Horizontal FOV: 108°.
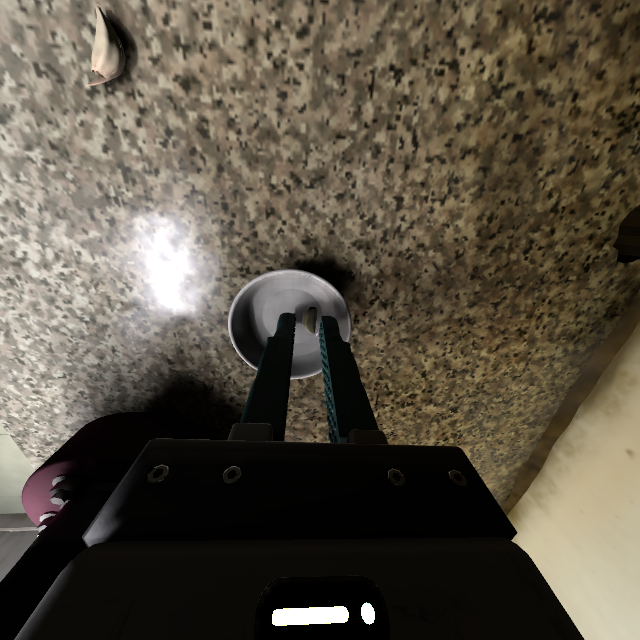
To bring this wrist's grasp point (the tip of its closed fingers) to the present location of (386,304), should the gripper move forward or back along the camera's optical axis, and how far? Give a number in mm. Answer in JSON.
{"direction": "forward", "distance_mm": 19}

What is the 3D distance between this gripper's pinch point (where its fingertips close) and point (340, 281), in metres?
0.042

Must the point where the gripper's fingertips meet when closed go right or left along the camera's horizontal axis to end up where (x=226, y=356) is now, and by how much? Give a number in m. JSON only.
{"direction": "left", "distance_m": 0.072}

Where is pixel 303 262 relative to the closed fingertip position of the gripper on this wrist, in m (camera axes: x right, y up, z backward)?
(-0.003, 0.046, -0.002)

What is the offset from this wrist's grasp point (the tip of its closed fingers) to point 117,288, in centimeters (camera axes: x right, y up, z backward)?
(-14.2, 2.7, -0.3)

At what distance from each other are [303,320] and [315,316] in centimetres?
1.0

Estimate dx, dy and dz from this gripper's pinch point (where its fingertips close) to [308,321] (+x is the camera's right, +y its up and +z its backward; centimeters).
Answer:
(0.0, 0.2, -0.4)

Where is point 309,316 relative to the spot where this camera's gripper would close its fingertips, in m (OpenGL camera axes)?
(0.001, 0.006, -0.002)

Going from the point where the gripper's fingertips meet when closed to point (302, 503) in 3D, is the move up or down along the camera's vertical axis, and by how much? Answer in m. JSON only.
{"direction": "down", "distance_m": 0.034}

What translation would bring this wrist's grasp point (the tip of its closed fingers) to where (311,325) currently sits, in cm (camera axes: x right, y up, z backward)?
(0.3, -0.1, -0.8)

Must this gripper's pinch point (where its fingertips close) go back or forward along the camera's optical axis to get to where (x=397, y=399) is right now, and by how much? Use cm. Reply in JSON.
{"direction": "forward", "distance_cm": 6.2}

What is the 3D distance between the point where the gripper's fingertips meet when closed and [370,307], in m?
0.055

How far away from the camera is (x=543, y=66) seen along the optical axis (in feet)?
0.429

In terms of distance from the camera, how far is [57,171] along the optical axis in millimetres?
140

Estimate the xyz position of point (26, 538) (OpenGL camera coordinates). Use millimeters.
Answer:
(-1970, -1467, -1542)

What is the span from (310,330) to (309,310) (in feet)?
0.057

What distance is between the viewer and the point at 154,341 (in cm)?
19.0

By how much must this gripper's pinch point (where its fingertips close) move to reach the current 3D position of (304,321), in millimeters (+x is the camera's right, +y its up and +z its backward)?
(-2, 2, -3)

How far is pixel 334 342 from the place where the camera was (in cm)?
12.8
